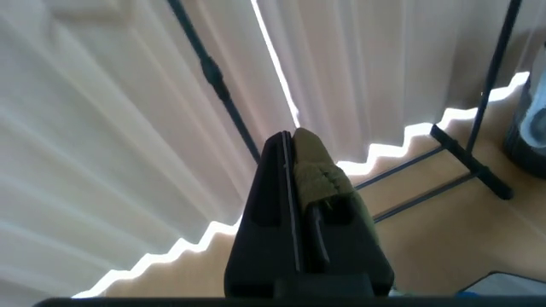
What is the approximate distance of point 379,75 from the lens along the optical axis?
950mm

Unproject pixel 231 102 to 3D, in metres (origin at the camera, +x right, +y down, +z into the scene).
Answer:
(-0.082, -0.106, 0.606)

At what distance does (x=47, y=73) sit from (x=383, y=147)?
1191 millimetres

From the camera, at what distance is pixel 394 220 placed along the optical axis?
1059mm

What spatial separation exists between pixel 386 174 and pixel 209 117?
2.561 ft

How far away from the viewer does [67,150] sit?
0.77 m

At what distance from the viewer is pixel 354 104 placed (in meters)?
0.98

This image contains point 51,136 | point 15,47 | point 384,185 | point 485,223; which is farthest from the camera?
point 384,185

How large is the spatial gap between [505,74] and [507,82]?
0.06 m

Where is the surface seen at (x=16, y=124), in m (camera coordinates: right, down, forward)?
(-0.632, -0.066, 0.692)

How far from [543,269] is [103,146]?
1355 mm

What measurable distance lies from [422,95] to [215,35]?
0.84 m

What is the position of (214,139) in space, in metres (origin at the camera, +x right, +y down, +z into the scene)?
(-0.183, -0.041, 0.930)

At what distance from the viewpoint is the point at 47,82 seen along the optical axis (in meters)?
0.66

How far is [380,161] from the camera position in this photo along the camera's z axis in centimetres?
123.1

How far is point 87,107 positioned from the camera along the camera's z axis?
0.73 metres

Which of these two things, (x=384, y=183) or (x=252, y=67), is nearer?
(x=252, y=67)

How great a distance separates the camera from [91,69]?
635 millimetres

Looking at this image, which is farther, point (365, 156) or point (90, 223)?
point (365, 156)

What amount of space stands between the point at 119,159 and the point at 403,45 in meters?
0.95

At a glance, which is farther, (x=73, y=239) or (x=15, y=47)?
(x=73, y=239)

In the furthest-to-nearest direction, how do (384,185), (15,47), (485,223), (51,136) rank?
(384,185)
(485,223)
(51,136)
(15,47)

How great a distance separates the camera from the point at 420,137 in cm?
123.4
